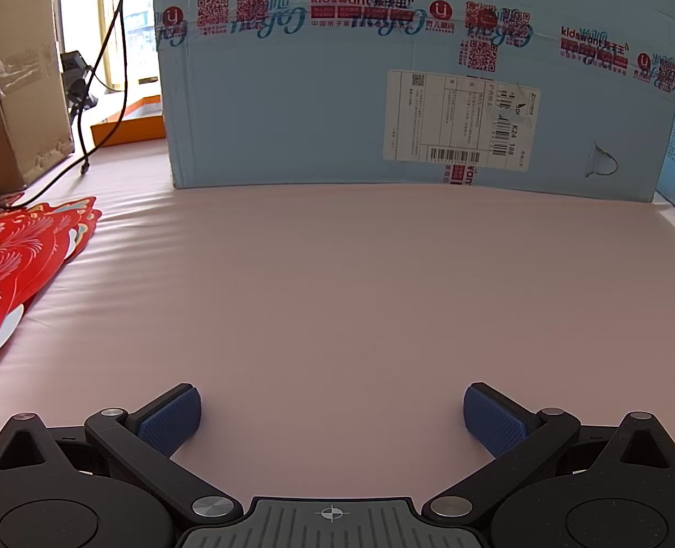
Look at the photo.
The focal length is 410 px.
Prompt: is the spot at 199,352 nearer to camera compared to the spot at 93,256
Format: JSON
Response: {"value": true}

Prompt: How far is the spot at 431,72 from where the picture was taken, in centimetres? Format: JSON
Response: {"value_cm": 27.8}

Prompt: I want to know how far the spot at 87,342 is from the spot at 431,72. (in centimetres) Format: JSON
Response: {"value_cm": 29.2}

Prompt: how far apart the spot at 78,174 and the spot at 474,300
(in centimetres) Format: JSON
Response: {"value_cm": 42.7}

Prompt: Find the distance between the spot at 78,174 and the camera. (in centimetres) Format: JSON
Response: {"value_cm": 38.4}

